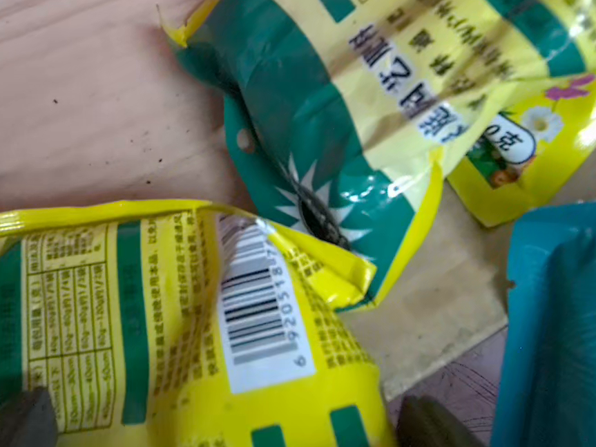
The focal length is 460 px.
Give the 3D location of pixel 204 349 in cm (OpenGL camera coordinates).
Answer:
(-1.8, -2.2, -9.0)

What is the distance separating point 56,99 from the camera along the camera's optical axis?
0.479 ft

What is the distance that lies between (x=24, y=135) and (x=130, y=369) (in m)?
0.088

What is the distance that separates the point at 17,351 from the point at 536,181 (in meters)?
0.139

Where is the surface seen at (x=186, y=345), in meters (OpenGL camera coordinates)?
(-0.023, -0.022, -0.094)

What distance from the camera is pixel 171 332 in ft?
0.320

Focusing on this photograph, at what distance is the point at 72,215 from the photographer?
0.114m

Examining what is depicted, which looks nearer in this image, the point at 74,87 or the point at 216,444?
the point at 216,444

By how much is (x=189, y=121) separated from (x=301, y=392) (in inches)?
3.65

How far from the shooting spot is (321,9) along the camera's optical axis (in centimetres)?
12.1

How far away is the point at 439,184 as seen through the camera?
116mm

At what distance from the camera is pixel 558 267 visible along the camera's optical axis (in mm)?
121

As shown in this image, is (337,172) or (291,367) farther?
(337,172)

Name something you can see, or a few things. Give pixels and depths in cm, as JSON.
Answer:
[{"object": "small yellow-and-green fertilizer bag", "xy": [85, 360], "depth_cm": 9.6}]

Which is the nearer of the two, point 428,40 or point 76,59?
point 428,40

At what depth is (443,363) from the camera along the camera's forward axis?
4.90 inches

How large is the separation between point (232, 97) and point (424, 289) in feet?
0.247

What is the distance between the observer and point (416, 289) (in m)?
0.131
